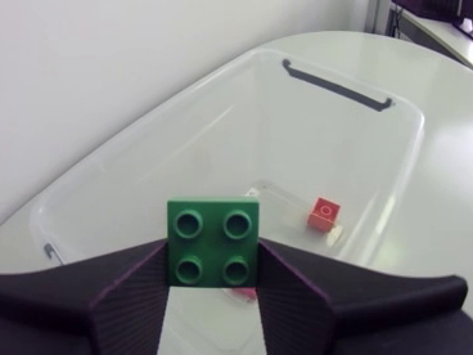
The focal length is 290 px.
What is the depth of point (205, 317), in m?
0.28
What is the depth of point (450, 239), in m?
0.29
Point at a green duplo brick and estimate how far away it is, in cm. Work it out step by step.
Position in the image: (214, 241)
Edges: (167, 241), (257, 241)
Apparent size = 257 − 167 = 90 px
Physical size ≈ 3.2 cm
Distance from the camera = focal length × physical size / apparent size = 290 × 3.2 / 90 = 10.3 cm
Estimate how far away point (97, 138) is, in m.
0.49
